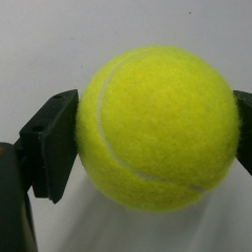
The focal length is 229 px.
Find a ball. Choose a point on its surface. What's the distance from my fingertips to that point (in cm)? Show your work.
Where the fingertips would meet: pixel (149, 116), depth ~ 10.8 cm
Ball: pixel (159, 126), depth ~ 8.2 cm
Ahead = object depth - fingertip depth = 8.2 - 10.8 = -2.6 cm
Right of the fingertips ~ 0.2 cm
Down from the fingertips ~ 0.5 cm
Total distance = sqrt(ahead**2 + right**2 + down**2) = sqrt((-2.6)**2 + 0.2**2 + 0.5**2) = 2.7 cm
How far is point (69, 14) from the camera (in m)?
0.191
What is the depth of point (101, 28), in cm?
18.6
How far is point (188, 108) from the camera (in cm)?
8.3
